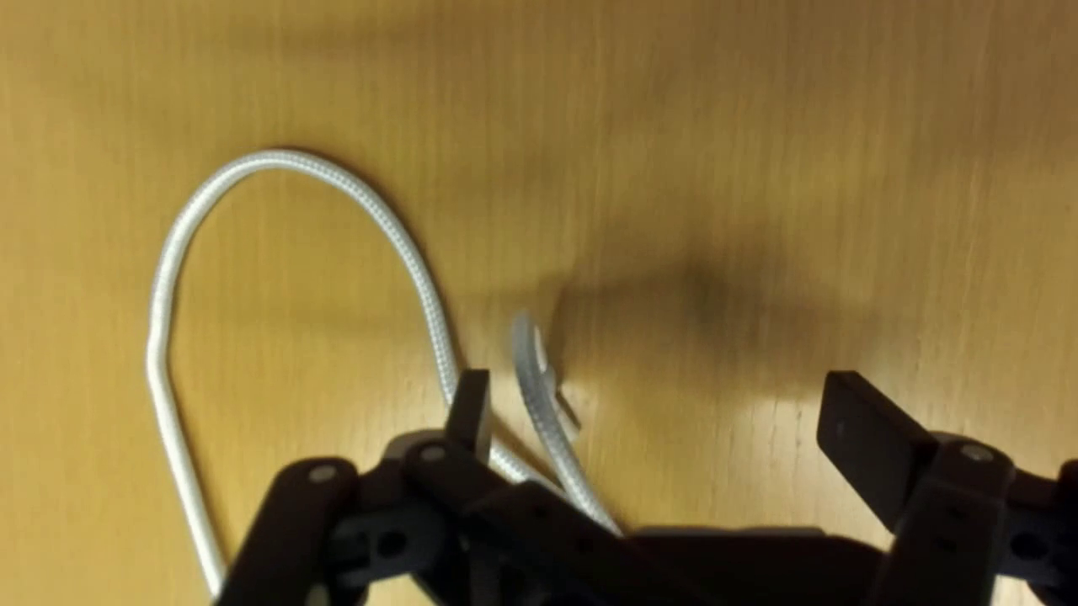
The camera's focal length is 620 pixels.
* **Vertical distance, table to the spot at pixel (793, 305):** 0.0 cm
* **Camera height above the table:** 19.0 cm
